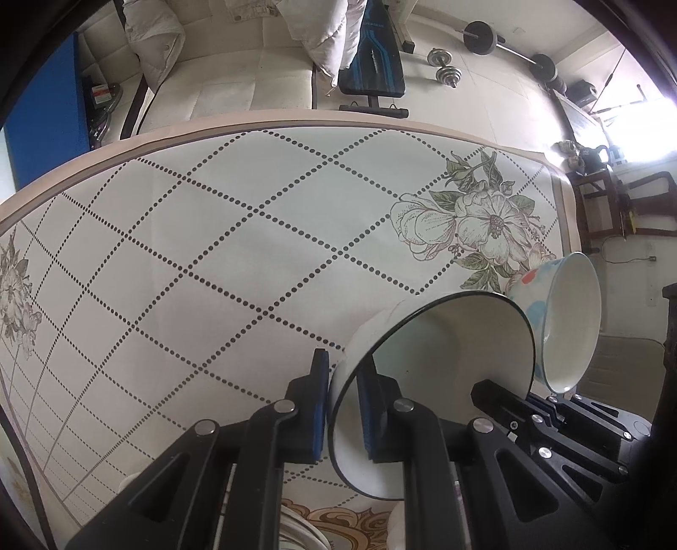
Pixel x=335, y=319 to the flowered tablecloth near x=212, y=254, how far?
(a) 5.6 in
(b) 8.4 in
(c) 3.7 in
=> c
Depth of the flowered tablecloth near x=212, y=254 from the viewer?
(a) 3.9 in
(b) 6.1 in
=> b
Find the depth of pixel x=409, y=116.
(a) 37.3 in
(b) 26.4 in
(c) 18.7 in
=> a
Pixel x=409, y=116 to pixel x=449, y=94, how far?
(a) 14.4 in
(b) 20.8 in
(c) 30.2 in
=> a
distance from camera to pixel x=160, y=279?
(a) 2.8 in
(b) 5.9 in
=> b
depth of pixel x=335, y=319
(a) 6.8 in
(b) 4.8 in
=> a
